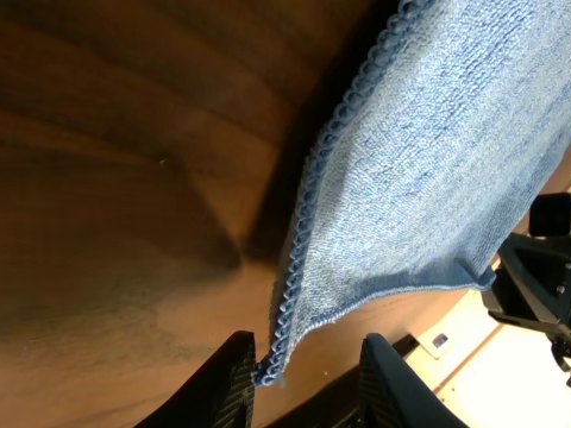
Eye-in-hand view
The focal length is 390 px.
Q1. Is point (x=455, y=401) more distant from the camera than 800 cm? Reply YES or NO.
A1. NO

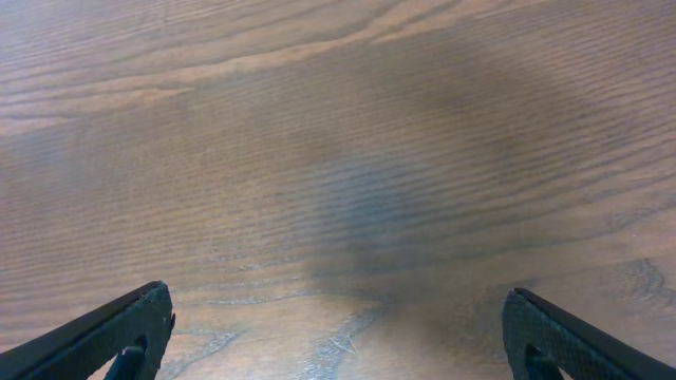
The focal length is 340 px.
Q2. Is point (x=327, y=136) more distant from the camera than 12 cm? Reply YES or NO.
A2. YES

